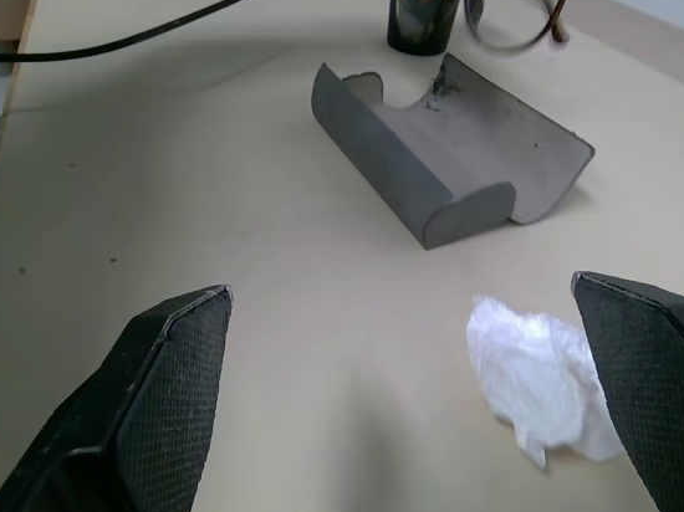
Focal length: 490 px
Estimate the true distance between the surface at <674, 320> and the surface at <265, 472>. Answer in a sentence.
From the surface at <674, 320> to the surface at <265, 472> it is 0.133 metres.
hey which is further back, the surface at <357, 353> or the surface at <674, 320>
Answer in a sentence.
Depth comparison of the surface at <357, 353> and the surface at <674, 320>: the farther is the surface at <357, 353>.
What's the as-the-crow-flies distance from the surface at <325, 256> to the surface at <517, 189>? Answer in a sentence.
The distance of the surface at <325, 256> from the surface at <517, 189> is about 0.137 metres.
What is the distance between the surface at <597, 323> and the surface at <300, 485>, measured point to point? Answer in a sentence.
The surface at <597, 323> and the surface at <300, 485> are 0.112 metres apart.
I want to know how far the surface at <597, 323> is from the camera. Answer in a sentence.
From the lens, the surface at <597, 323> is about 0.090 metres away.
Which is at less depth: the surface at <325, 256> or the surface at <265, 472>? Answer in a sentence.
From the camera's viewpoint, the closer of the surface at <325, 256> and the surface at <265, 472> is the surface at <265, 472>.
